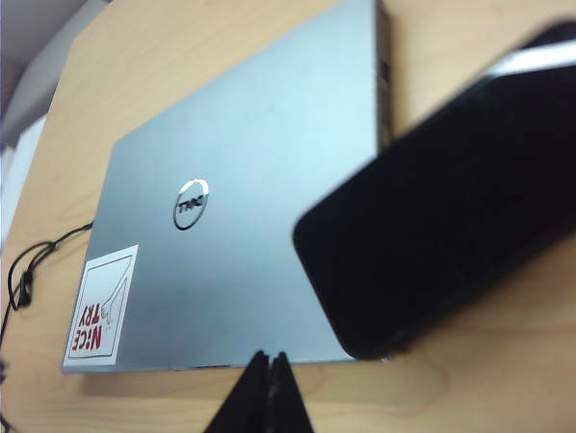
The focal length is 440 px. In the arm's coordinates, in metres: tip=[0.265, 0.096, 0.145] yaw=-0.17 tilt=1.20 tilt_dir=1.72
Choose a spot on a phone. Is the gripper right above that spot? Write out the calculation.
Phone: pixel (510, 167)
Going straight down, the gripper lands at: (474, 415)
Offset right in the picture ~ 0.039 m
Offset up in the picture ~ 0.086 m
Picture right, in the arm's axes = (cos(yaw), sin(yaw)) = (cos(-0.17), sin(-0.17)) = (0.986, -0.169)
Picture up, in the arm's axes = (-sin(yaw), cos(yaw)) = (0.169, 0.986)
Move = offset right * picture right + offset up * picture up = 0.039 * (0.986, -0.169) + 0.086 * (0.169, 0.986) = (0.053, 0.078) m
Target = tip + move = (0.265, 0.096) + (0.053, 0.078) = (0.318, 0.174) m
Distance to move = sqrt(0.053**2 + 0.078**2) = 0.094 m
Lined up (within 0.02 m)? 0.094 >= 0.02, so no
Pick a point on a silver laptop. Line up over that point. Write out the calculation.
Silver laptop: pixel (196, 283)
Going straight down, the gripper lands at: (474, 415)
Offset right in the picture ~ -0.163 m
Offset up in the picture ~ 0.082 m
Picture right, in the arm's axes = (cos(yaw), sin(yaw)) = (cos(-0.17), sin(-0.17)) = (0.986, -0.169)
Picture up, in the arm's axes = (-sin(yaw), cos(yaw)) = (0.169, 0.986)
Move = offset right * picture right + offset up * picture up = -0.163 * (0.986, -0.169) + 0.082 * (0.169, 0.986) = (-0.147, 0.108) m
Target = tip + move = (0.265, 0.096) + (-0.147, 0.108) = (0.118, 0.204) m
Distance to move = sqrt((-0.147)**2 + 0.108**2) = 0.182 m
Lined up before moving (within 0.02 m)? 0.182 >= 0.02, so no
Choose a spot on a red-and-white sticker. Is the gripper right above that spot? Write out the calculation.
Red-and-white sticker: pixel (108, 274)
Going straight down, the gripper lands at: (474, 415)
Offset right in the picture ~ -0.287 m
Offset up in the picture ~ 0.115 m
Picture right, in the arm's axes = (cos(yaw), sin(yaw)) = (cos(-0.17), sin(-0.17)) = (0.986, -0.169)
Picture up, in the arm's axes = (-sin(yaw), cos(yaw)) = (0.169, 0.986)
Move = offset right * picture right + offset up * picture up = -0.287 * (0.986, -0.169) + 0.115 * (0.169, 0.986) = (-0.264, 0.162) m
Target = tip + move = (0.265, 0.096) + (-0.264, 0.162) = (0.001, 0.258) m
Distance to move = sqrt((-0.264)**2 + 0.162**2) = 0.310 m
Lined up (within 0.02 m)? 0.310 >= 0.02, so no
